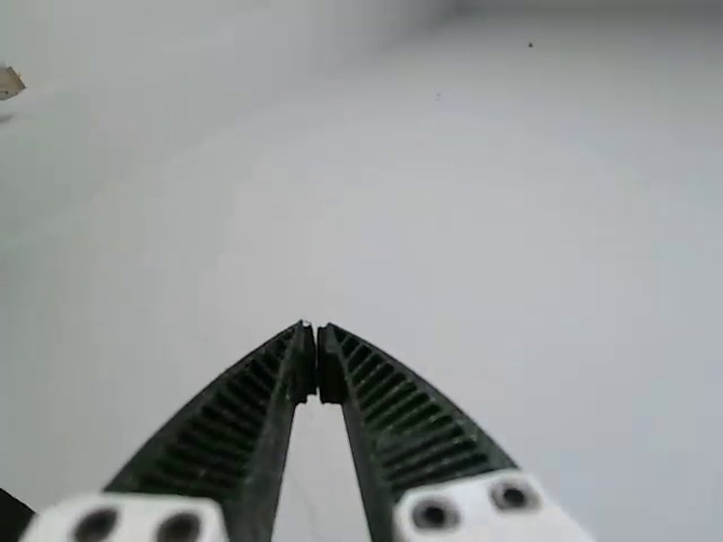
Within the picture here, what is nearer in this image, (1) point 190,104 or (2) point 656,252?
(2) point 656,252

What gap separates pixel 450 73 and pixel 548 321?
44.0 centimetres

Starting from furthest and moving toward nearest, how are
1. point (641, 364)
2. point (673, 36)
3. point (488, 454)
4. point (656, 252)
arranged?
point (673, 36) > point (656, 252) > point (641, 364) > point (488, 454)

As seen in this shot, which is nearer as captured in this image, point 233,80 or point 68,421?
point 68,421

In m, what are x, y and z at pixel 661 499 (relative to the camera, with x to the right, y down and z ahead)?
(0.153, 0.118, 0.255)

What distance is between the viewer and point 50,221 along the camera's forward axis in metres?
0.62

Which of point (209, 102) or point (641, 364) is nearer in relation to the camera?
point (641, 364)

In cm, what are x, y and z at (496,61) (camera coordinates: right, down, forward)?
(18.7, -26.7, 68.1)

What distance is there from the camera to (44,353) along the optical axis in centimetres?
44.3

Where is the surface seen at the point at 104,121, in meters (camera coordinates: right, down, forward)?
(-0.306, -0.173, 0.629)

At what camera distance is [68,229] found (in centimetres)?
59.8

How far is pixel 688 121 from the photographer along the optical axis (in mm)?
489

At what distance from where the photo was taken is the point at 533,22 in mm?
752

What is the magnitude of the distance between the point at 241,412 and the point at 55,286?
504 mm

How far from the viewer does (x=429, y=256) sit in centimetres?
42.7

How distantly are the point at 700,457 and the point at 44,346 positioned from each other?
48.9cm

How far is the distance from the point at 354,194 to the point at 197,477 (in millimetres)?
453

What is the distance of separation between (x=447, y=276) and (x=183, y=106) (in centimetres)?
46.2

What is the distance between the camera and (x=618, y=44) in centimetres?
63.8

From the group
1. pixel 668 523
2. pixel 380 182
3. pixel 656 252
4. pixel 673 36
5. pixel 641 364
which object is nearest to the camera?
pixel 668 523

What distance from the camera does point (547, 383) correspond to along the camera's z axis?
1.041ft

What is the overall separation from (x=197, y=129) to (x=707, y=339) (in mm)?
624

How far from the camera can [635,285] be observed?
360mm
